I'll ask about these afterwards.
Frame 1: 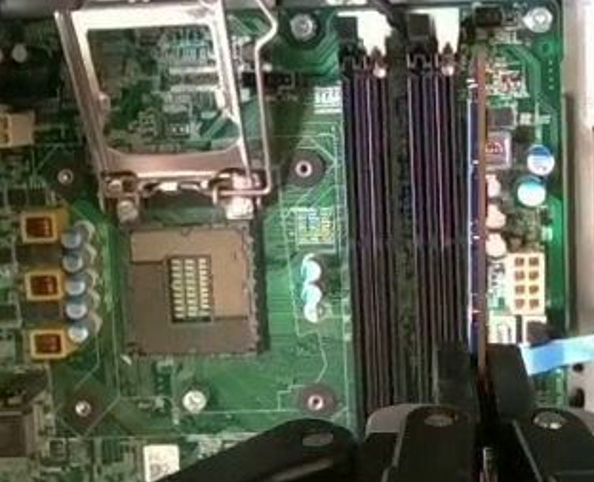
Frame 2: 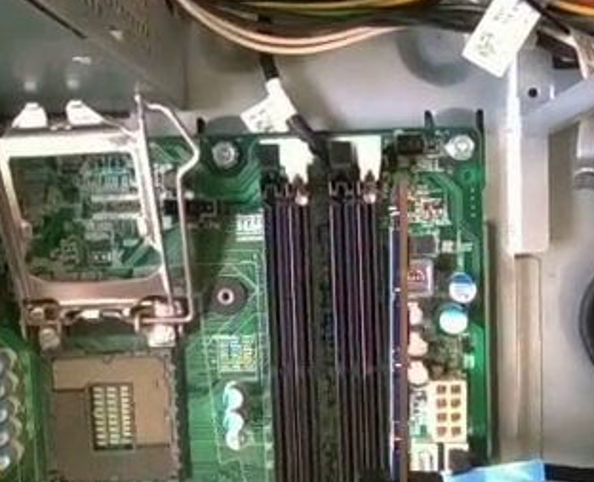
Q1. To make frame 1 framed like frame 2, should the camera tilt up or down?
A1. Up

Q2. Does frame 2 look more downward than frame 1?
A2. No

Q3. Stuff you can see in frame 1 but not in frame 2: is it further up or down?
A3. Down

